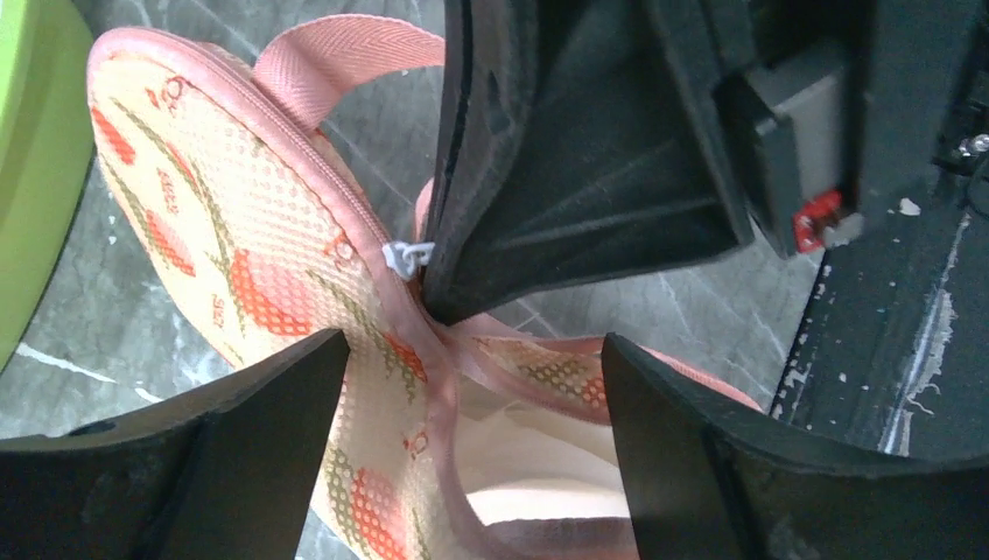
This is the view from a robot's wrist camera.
Prompt: When adding a border on one side to centre the pink loop handle near <338, 51>, which side gets the border, left or right?
Response: left

Prompt: To set a sponge in the same half of the image as the pink loop handle near <338, 51>, should the robot put it in the left or right half?
Response: left

Prompt: Pushing the bag near <279, 261> leftward: does that bring it nearer the image centre?
Response: no

